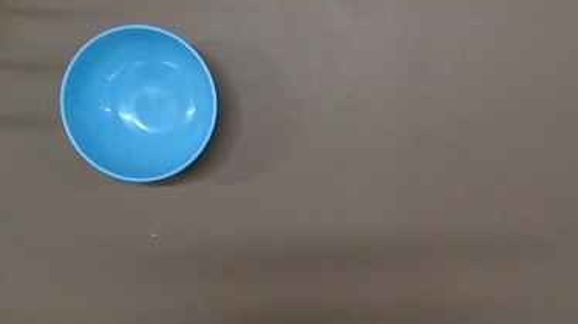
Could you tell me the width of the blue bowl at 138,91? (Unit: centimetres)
I'd estimate 13.3 cm.

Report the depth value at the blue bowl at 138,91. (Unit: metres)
0.548 m from the camera.

